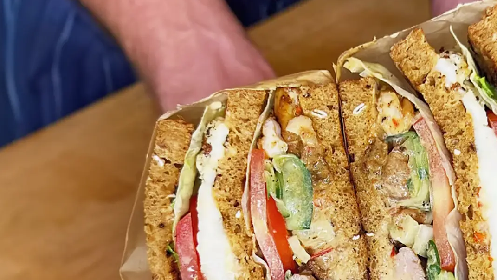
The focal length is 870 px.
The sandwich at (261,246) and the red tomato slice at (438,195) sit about 6.7 cm from each other.
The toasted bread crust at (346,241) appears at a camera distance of 32.7 cm.
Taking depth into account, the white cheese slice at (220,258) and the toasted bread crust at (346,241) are 4.8 cm apart.
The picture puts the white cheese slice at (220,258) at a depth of 31.0 cm.
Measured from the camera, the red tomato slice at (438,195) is 31.5 cm away.
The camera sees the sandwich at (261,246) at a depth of 31.7 cm.
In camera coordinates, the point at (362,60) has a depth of 32.9 cm.
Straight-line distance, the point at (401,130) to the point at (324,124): 2.9 cm.
